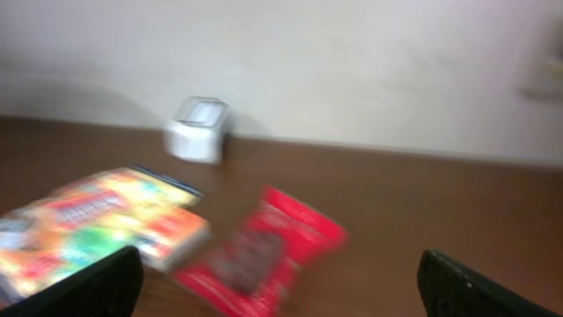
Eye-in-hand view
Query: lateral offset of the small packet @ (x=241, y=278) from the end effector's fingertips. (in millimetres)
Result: It comes to 40 mm left.
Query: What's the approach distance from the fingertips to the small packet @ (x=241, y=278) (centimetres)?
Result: 14.3 cm or so.
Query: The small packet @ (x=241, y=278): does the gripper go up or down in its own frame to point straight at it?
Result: Shift down.
